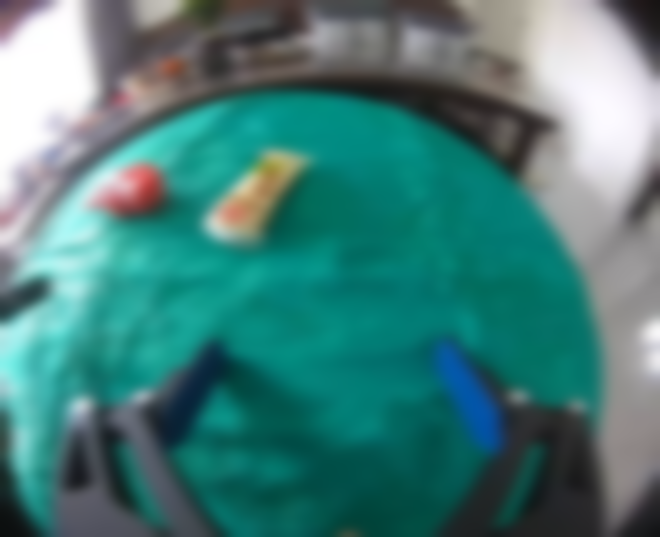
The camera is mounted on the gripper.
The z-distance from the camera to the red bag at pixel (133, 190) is fifteen centimetres.
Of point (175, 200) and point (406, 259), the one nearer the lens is point (406, 259).
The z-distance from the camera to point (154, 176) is sixteen centimetres.
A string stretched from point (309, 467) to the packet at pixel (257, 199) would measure fourteen centimetres.
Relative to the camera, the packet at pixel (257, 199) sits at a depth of fourteen centimetres.
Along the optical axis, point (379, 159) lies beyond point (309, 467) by twelve centimetres.
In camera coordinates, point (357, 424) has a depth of nine centimetres.
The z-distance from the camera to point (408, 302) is twelve centimetres.
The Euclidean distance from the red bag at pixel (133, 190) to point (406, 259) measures twenty-one centimetres.
